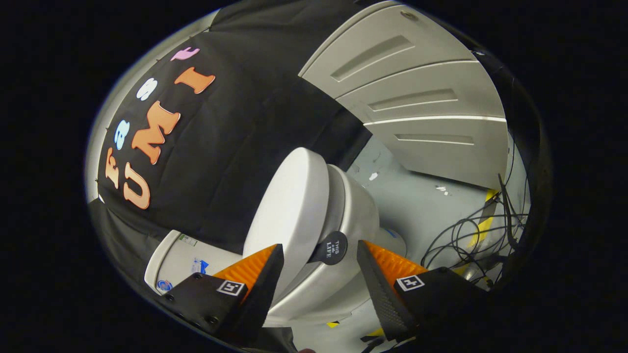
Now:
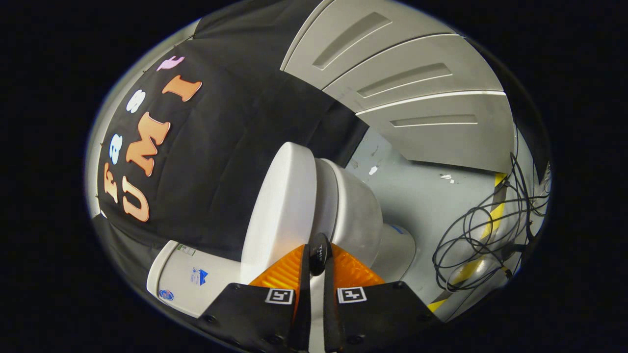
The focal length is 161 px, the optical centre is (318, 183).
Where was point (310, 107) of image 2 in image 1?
[319, 110]
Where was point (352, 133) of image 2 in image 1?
[355, 139]
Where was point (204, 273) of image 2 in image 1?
[205, 264]
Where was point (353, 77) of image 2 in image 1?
[367, 92]
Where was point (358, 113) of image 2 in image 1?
[366, 123]
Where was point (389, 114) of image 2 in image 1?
[395, 128]
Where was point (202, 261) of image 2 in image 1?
[204, 252]
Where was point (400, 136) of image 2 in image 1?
[402, 148]
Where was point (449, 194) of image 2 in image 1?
[441, 205]
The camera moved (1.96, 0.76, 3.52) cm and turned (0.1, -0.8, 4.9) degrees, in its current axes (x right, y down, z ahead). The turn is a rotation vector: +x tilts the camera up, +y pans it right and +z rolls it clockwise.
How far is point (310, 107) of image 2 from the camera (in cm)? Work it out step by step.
Match in image 1: (319, 110)
Lens distortion: too large to triangulate
Estimated depth ≈ 87.3 cm
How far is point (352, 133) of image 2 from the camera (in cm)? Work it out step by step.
Match in image 1: (355, 139)
Lens distortion: too large to triangulate
Estimated depth ≈ 100.9 cm
